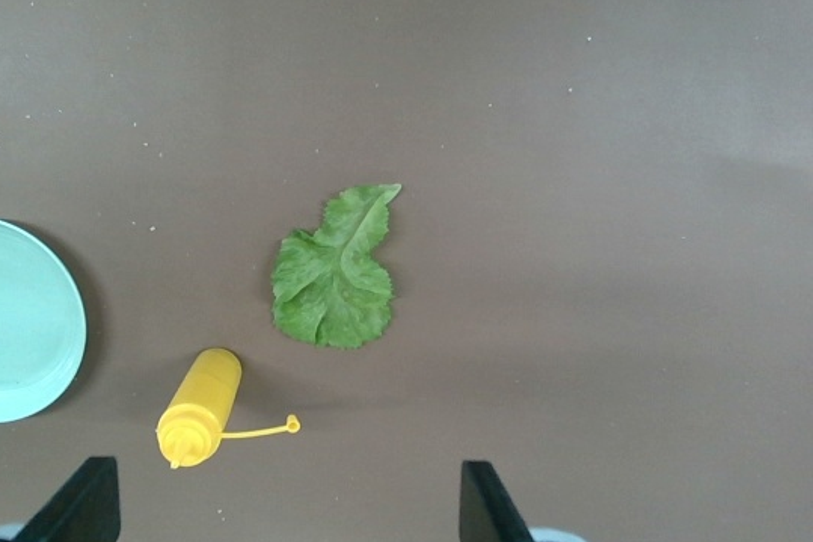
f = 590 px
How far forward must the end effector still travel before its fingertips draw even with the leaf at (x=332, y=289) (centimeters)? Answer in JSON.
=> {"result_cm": 38}
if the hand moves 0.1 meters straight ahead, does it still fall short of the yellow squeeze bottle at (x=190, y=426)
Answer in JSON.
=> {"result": true}
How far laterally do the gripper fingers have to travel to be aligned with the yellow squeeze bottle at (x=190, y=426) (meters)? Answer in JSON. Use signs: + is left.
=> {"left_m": 0.09}
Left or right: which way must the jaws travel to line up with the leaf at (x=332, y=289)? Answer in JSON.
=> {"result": "right"}
